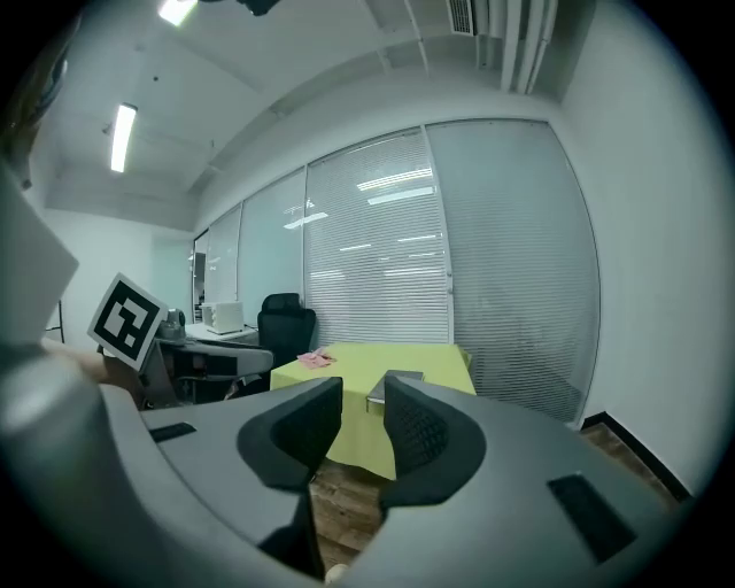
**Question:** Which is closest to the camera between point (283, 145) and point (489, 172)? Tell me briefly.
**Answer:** Point (489, 172), I think.

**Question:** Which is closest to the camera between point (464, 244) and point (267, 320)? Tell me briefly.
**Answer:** Point (464, 244), I think.

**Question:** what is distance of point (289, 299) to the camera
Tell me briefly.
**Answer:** Depth: 4.1 feet.

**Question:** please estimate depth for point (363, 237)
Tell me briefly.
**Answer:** 3.9 feet, roughly.

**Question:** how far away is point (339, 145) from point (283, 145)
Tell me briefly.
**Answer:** About 3.0 feet.

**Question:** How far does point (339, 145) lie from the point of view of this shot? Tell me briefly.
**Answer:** Around 4.2 feet.

